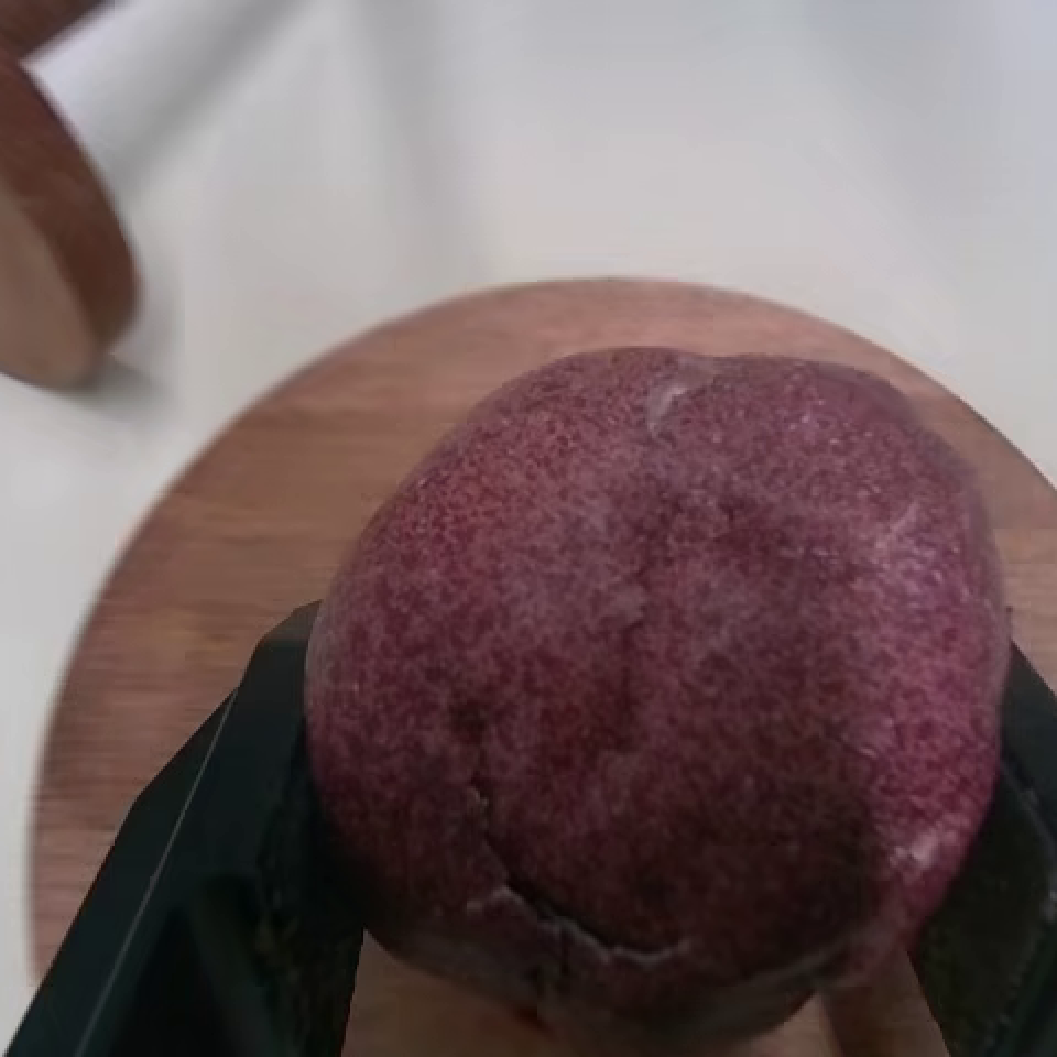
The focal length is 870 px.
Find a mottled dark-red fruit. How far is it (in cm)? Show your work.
Position in the image: (659, 681)
Edge pixels: (306, 669), (998, 716)
Span in the image = √((998 − 306)² + (716 − 669)²) = 694 px
Real span ≈ 5.0 cm
Depth = focal length × real span ÷ span in the image = 870 × 5.0 ÷ 694 = 6.3 cm
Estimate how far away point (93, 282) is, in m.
0.132
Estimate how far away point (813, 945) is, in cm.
5.6
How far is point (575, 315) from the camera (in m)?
0.144
